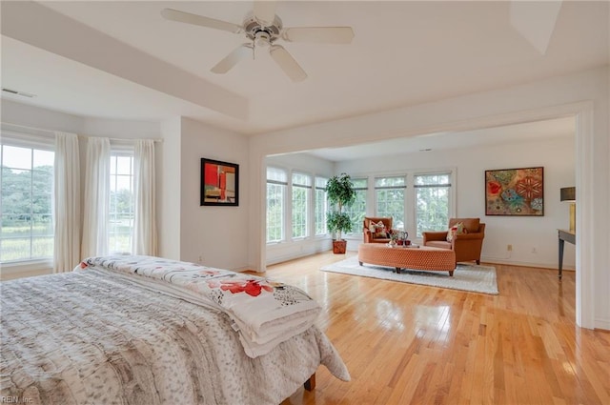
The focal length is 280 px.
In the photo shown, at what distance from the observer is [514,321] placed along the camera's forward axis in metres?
2.82

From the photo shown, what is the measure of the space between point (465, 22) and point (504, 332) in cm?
268

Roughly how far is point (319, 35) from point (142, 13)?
143cm

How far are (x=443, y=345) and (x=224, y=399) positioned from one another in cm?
192

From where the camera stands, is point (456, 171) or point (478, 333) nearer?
point (478, 333)

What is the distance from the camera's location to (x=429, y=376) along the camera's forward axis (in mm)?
1918

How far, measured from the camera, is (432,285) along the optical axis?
4.08 metres

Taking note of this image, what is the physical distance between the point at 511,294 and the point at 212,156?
461 cm

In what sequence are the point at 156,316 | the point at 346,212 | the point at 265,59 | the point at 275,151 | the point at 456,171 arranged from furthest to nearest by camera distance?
the point at 346,212 → the point at 456,171 → the point at 275,151 → the point at 265,59 → the point at 156,316

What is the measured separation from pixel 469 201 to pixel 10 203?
755 centimetres

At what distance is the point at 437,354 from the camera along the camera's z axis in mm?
2195

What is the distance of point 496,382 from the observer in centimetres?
185

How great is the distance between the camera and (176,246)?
3.92m

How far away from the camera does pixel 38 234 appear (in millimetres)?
3439

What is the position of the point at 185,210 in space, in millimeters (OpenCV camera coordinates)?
(-1682, 107, 3969)

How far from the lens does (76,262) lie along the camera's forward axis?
3.64 metres

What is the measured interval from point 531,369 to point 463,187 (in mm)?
4871

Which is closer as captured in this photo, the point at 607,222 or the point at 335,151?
the point at 607,222

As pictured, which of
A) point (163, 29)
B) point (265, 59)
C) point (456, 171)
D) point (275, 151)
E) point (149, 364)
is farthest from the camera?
point (456, 171)

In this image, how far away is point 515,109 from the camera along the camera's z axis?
3045 millimetres

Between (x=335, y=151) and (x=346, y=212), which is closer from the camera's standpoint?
(x=335, y=151)

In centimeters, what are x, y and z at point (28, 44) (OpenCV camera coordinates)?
(-210, -120, 214)

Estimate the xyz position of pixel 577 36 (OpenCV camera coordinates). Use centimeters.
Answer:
(220, -134, 228)
